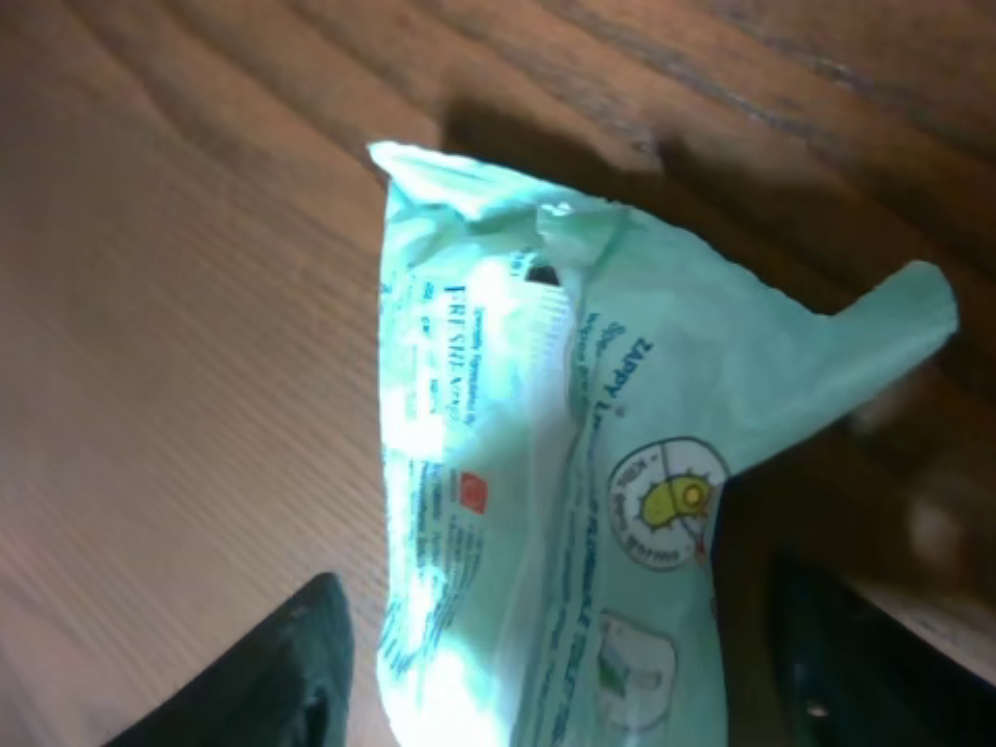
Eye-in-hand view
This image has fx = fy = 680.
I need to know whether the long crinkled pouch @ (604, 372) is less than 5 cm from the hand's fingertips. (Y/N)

Y

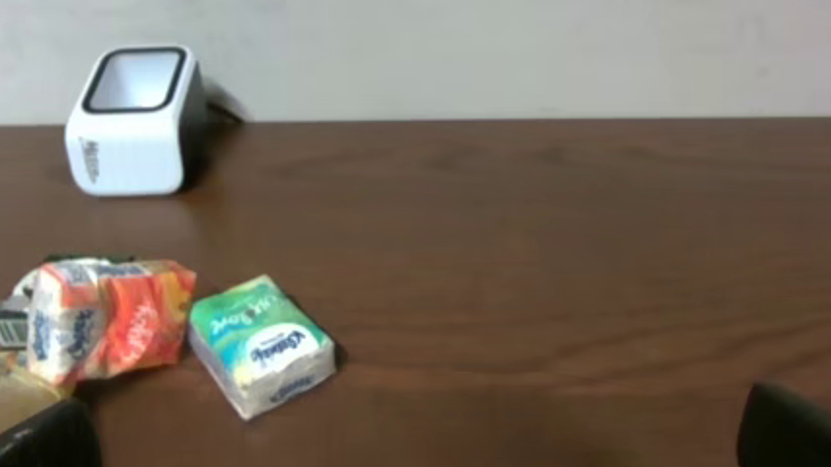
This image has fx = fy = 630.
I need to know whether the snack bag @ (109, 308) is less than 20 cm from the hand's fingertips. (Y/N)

N

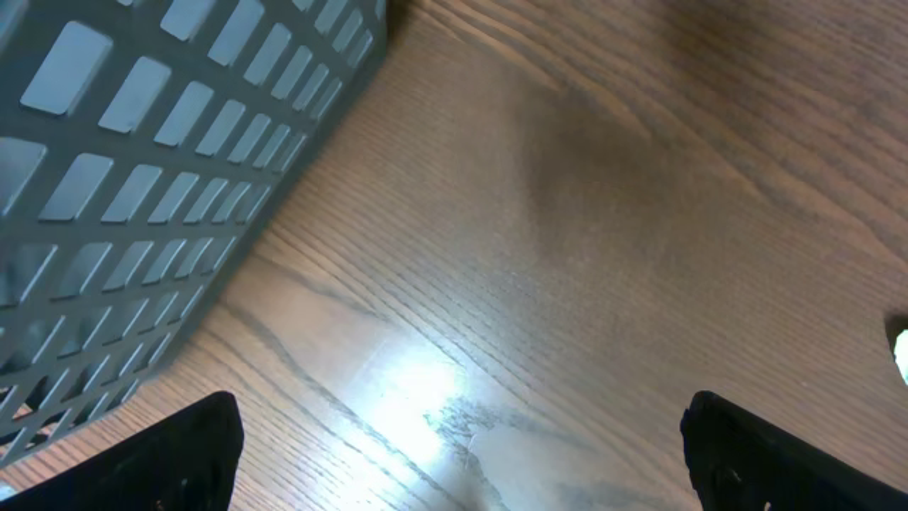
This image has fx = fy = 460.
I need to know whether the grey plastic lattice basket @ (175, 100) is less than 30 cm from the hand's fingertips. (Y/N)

Y

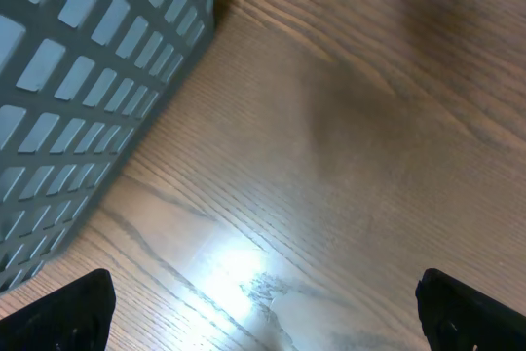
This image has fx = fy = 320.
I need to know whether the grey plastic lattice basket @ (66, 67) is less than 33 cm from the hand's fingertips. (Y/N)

Y

